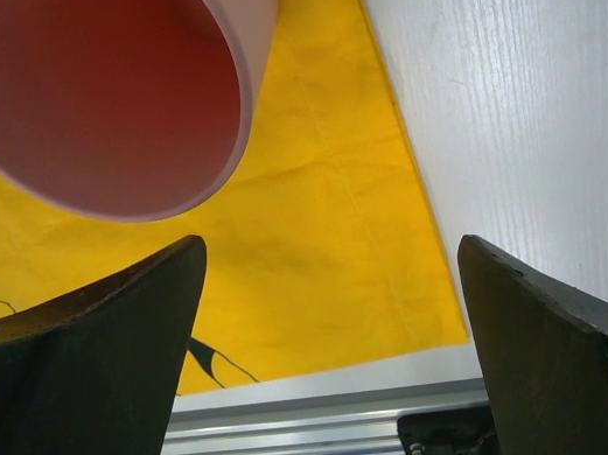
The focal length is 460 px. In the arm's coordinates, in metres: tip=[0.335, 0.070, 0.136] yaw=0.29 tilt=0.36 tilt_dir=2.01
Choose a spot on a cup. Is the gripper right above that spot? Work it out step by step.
Cup: at (123, 22)
Going straight down, the gripper lands at: (345, 108)
Offset right in the picture: about -0.092 m
Offset up in the picture: about 0.052 m
Picture right, in the arm's axes = (cos(yaw), sin(yaw)) = (cos(0.29), sin(0.29)) = (0.958, 0.286)
Picture up, in the arm's axes = (-sin(yaw), cos(yaw)) = (-0.286, 0.958)
Move = offset right * picture right + offset up * picture up = -0.092 * (0.958, 0.286) + 0.052 * (-0.286, 0.958) = (-0.103, 0.024) m
Goal = tip + move = (0.335, 0.070) + (-0.103, 0.024) = (0.232, 0.094) m
Distance to move = sqrt((-0.103)^2 + 0.024^2) = 0.106 m
Lined up (within 0.02 m)? 0.106 >= 0.02, so no
